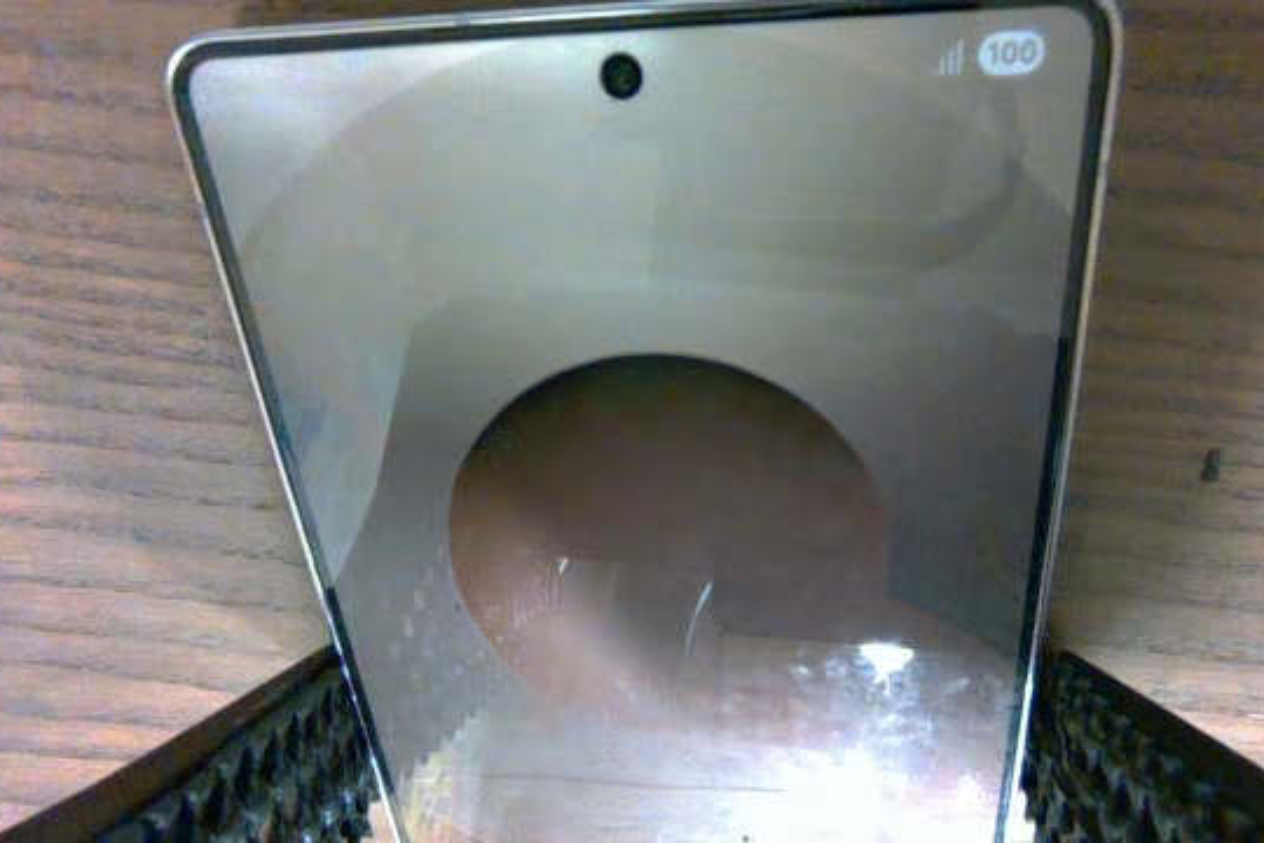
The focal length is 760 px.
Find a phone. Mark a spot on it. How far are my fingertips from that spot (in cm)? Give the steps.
Where the fingertips would meet: at (712, 692), depth ≈ 9.5 cm
Phone: at (654, 254), depth ≈ 7.0 cm
Forward = object depth − fingertip depth = 7.0 − 9.5 = -2.5 cm
Right of the fingertips ≈ -0.5 cm
Down from the fingertips ≈ -4.9 cm
Straight-line distance = √(forward² + right² + down²) = √((-2.5)² + (-0.5)² + (-4.9)²) = 5.5 cm
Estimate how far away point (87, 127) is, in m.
0.070
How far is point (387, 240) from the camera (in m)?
0.070
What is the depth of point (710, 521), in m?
0.082
